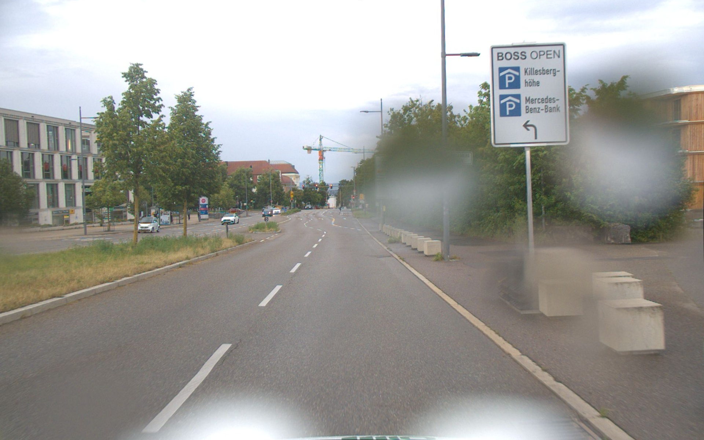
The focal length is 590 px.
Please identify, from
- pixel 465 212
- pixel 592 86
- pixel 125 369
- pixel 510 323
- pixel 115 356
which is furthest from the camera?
pixel 465 212

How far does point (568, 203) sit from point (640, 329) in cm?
1864

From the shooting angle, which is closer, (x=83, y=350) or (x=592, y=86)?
(x=83, y=350)

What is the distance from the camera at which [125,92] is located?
2245 cm

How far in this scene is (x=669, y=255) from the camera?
16976mm

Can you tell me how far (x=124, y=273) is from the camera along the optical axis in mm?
13576

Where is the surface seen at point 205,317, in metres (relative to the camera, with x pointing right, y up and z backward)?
(-2.32, -1.47, -9.02)

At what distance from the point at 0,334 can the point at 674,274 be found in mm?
12668

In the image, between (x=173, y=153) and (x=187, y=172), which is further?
(x=187, y=172)

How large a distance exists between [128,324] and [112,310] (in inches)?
51.0

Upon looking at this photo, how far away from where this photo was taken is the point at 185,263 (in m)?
17.3

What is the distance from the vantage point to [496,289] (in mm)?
11741

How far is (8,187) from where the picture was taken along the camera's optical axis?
5529 centimetres

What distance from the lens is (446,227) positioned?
37960 mm

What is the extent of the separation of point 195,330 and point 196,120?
22315mm

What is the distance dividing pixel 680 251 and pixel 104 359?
56.6 feet

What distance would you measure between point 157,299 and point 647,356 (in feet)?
26.5

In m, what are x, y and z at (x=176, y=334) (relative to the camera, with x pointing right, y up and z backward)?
(-2.37, -1.48, -7.77)

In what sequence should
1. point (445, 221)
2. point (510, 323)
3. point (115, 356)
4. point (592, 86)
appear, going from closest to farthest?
point (115, 356) → point (510, 323) → point (592, 86) → point (445, 221)

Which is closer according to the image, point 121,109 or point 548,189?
point 121,109

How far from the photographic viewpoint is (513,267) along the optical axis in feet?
51.8

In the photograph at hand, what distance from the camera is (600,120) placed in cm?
2507

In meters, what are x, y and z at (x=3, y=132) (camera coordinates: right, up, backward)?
(-44.97, 10.14, -75.25)
